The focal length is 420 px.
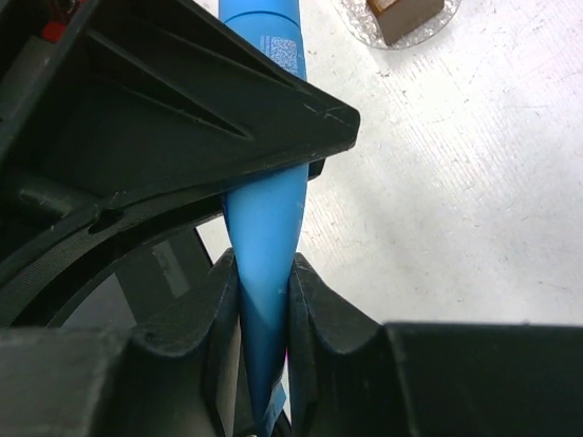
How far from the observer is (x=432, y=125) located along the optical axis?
397mm

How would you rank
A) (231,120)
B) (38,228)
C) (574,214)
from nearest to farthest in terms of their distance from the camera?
(38,228), (231,120), (574,214)

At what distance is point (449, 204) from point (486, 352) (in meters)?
0.387

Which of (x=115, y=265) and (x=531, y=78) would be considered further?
(x=531, y=78)

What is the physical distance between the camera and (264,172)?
11.6cm

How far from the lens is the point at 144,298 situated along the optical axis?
51.7cm

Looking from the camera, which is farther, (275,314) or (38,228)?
(275,314)

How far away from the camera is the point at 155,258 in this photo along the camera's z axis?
20.00 inches

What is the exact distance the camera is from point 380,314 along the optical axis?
1.387 feet

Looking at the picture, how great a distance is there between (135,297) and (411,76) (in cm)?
41.1

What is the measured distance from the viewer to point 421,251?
0.407 meters

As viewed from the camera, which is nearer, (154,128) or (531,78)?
(154,128)

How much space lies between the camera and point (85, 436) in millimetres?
29

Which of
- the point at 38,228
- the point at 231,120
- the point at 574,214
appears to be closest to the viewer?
the point at 38,228

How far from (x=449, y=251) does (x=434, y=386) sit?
393 mm

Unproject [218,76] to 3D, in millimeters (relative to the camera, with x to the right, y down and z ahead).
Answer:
(-21, -41, 117)

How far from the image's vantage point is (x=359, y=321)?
85 millimetres

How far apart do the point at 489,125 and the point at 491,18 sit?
96 millimetres

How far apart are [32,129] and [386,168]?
36.1 cm

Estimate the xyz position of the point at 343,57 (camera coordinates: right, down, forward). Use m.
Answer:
(0.053, -0.164, 0.420)

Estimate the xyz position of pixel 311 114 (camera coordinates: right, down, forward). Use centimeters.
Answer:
(0.6, -3.1, 12.3)

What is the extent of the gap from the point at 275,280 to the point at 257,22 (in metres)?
0.079

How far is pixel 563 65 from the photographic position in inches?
14.16
